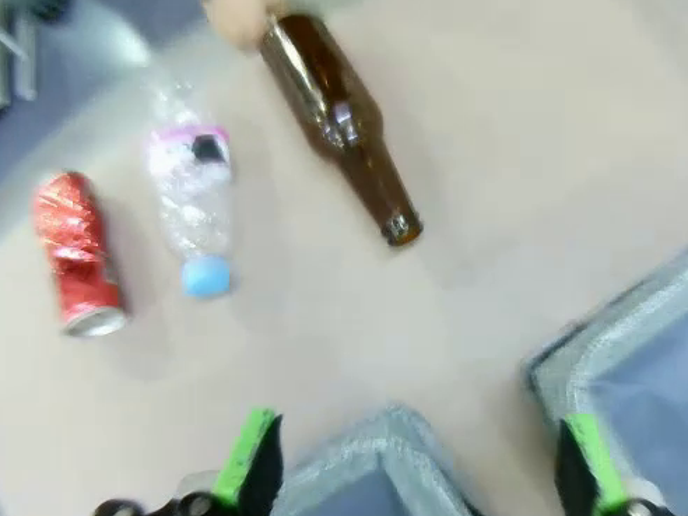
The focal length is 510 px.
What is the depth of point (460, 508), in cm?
21.7
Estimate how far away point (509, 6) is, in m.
0.367
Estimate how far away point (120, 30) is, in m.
1.422
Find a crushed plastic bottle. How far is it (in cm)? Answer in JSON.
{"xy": [188, 157], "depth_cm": 33.0}
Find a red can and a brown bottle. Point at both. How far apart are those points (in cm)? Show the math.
Red can: pixel (67, 214), depth ≈ 33.7 cm
Brown bottle: pixel (340, 119), depth ≈ 31.9 cm
Offset across the image ≈ 22.3 cm
Depth offset = 33.7 - 31.9 = 1.8 cm
Total distance = sqrt(offset across the image^2 + depth offset^2) = sqrt(22.3^2 + 1.8^2) = 22.4 cm
